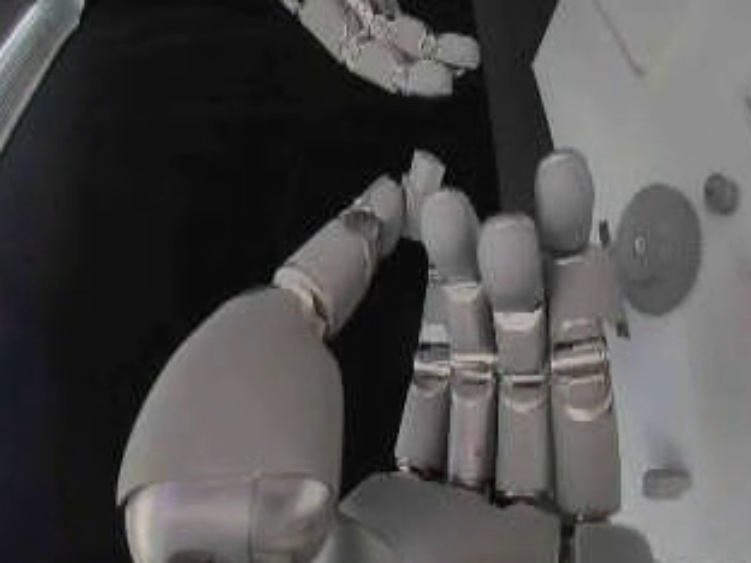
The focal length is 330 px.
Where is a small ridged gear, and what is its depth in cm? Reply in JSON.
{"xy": [658, 239], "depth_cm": 13.9}
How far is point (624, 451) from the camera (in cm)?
16.8
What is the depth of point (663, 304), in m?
0.142
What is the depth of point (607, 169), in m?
0.203
